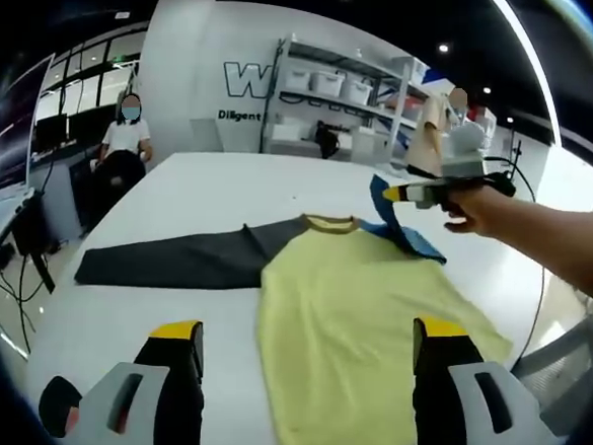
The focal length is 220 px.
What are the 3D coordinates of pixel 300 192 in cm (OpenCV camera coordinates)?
(1.1, -8.8, 61.7)

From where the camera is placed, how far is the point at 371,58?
7.424 feet

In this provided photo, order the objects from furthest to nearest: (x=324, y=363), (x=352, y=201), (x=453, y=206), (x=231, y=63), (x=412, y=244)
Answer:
(x=231, y=63)
(x=352, y=201)
(x=412, y=244)
(x=453, y=206)
(x=324, y=363)

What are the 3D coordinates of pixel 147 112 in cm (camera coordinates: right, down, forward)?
(-171.6, -125.0, 176.8)

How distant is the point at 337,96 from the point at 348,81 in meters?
0.28

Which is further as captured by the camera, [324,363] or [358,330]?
[358,330]

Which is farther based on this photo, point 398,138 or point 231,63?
point 398,138

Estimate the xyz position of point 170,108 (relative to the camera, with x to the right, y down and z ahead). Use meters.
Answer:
(-1.468, -1.300, 1.917)

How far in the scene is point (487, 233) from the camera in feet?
0.65

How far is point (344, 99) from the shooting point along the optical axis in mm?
1957

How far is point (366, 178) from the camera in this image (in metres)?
0.92

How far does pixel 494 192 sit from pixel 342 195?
483mm

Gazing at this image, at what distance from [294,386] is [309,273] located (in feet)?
0.55

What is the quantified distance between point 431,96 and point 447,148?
1585mm

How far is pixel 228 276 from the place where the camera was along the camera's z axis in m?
0.27

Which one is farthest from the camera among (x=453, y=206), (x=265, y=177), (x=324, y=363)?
(x=265, y=177)

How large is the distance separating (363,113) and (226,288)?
10.386 feet

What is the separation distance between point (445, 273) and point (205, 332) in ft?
1.38

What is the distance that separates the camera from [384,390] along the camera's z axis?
0.15 m

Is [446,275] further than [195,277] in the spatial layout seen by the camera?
Yes

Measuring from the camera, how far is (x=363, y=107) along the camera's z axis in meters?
2.08

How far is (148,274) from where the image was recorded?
24.2 centimetres

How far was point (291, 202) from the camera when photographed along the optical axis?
54.0 cm
